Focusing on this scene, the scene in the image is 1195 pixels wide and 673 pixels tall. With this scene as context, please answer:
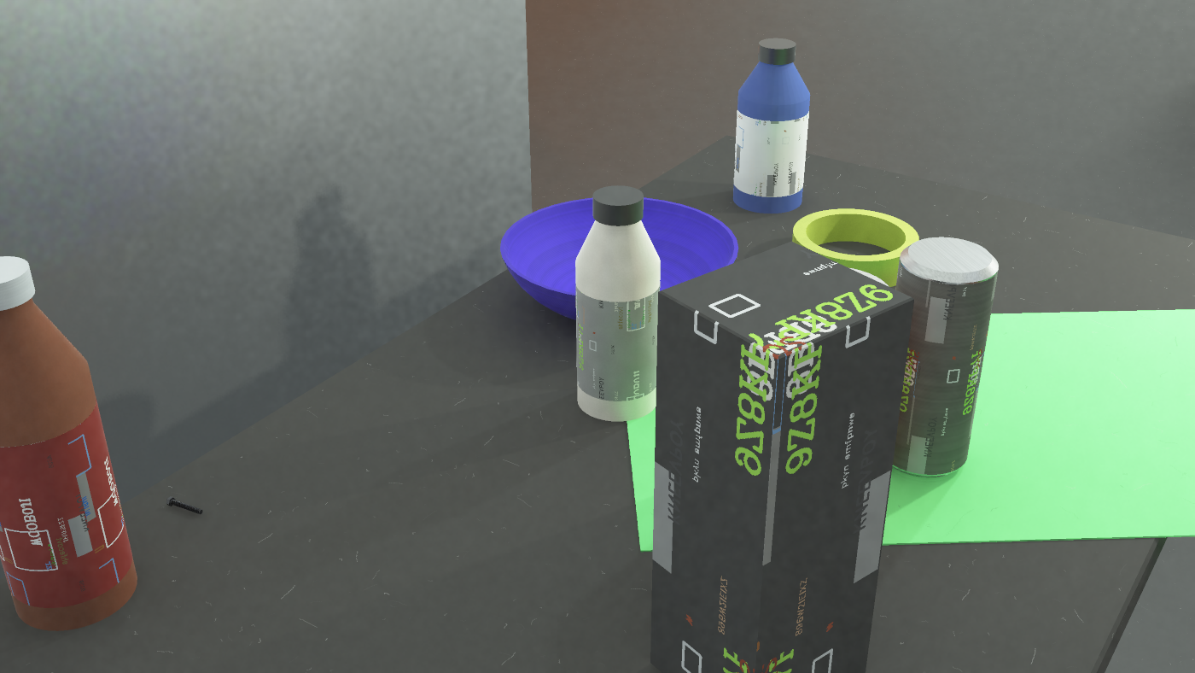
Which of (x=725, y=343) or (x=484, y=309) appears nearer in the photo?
(x=725, y=343)

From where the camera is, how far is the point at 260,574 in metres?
0.687

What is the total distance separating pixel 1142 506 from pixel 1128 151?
109.50 inches

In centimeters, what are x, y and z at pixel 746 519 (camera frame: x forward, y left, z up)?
(52.7, -6.1, -7.5)

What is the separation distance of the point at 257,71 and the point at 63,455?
0.531 meters

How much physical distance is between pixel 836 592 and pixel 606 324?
25.8 cm

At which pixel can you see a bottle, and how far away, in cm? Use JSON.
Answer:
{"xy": [772, 132], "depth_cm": 105.5}

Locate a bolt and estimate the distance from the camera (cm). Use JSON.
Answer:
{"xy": [183, 506], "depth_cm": 73.4}

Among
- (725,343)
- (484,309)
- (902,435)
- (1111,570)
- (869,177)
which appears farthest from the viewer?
(869,177)

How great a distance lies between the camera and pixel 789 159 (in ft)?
3.506

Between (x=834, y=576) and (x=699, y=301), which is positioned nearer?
(x=699, y=301)

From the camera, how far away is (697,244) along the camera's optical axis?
0.975m

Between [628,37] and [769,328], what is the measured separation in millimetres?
3761

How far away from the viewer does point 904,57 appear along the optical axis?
3.937 meters

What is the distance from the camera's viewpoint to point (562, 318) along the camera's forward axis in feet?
3.057

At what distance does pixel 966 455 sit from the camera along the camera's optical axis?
2.497 ft

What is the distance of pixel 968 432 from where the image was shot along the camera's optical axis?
0.749 metres

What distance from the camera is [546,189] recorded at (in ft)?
10.050

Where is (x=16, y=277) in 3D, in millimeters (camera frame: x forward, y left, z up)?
(577, 259, 26)
